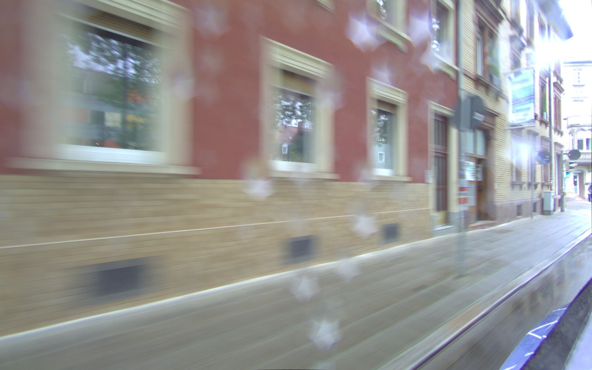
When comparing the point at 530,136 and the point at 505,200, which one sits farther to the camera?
the point at 530,136

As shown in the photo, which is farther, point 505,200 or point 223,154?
point 505,200

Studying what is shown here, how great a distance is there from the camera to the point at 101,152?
343cm

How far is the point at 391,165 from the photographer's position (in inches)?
285

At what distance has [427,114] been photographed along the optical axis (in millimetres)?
7976

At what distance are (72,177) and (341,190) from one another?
164 inches

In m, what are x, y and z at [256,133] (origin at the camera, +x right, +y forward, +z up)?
(-0.53, 4.54, 0.69)

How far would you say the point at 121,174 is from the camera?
3.32m

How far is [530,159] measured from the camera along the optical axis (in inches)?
568

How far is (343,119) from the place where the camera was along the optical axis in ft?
18.9

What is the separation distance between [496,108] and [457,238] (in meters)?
5.43

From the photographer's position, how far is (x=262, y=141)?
4613mm

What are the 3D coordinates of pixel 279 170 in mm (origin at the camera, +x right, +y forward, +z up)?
(-205, 5023, 176)

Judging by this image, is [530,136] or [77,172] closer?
[77,172]

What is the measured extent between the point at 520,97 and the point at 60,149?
14.5m

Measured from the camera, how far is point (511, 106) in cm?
1208

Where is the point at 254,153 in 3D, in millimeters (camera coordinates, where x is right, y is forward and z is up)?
(-555, 4523, 404)

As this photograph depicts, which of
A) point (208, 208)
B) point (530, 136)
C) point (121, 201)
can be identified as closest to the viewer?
point (121, 201)

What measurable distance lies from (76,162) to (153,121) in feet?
3.07

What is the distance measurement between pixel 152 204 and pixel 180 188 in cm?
38

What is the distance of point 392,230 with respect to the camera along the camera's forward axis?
6.82 m

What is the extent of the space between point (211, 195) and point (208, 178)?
0.22 metres

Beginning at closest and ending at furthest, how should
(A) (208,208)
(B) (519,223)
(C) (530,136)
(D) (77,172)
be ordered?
1. (D) (77,172)
2. (A) (208,208)
3. (B) (519,223)
4. (C) (530,136)
